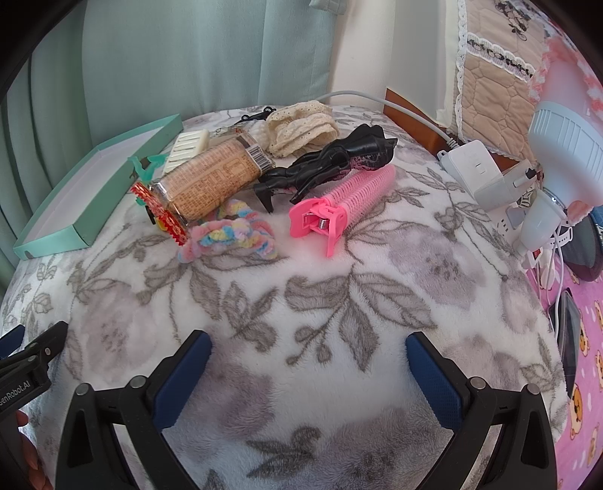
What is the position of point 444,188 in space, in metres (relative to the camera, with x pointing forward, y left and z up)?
(0.195, -0.139, 0.078)

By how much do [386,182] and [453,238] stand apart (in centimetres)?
6.8

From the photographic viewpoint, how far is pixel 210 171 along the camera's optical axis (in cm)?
13.3

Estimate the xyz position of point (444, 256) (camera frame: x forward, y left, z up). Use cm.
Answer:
(13.9, -9.5, 0.6)

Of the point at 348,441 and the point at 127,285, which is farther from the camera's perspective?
the point at 127,285

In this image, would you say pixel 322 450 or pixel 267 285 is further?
pixel 267 285

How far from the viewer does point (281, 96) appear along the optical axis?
13.53 inches

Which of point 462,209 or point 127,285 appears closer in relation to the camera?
point 127,285

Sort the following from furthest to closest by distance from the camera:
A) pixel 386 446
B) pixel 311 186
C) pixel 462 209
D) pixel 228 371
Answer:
pixel 462 209 → pixel 311 186 → pixel 228 371 → pixel 386 446

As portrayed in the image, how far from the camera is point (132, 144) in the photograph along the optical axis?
30.6 centimetres

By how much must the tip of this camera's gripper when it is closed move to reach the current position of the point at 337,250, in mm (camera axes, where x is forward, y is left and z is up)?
(12, -18, 46)

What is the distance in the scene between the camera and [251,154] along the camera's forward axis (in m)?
0.151

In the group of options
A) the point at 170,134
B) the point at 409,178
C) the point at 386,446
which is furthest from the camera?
the point at 170,134

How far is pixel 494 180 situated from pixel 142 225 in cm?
39.0

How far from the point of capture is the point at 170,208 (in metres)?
0.120

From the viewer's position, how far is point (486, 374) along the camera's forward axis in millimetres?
88

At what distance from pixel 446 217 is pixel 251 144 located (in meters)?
0.166

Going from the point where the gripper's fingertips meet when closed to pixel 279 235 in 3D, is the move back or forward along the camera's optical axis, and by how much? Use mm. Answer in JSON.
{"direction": "forward", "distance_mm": 21}

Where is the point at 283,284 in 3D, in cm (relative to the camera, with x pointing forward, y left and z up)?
(12.6, 1.2, -1.0)

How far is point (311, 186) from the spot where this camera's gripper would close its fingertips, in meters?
0.092

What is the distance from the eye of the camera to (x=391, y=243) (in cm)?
14.5

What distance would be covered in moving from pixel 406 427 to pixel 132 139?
0.552m

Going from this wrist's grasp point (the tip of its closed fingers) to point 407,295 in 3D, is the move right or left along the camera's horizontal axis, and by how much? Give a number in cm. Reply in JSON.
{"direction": "right", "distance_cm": 5.6}

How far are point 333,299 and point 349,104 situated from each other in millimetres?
425

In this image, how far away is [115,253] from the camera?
14.3 centimetres

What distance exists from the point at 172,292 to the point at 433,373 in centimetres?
14.2

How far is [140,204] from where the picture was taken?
0.178 m
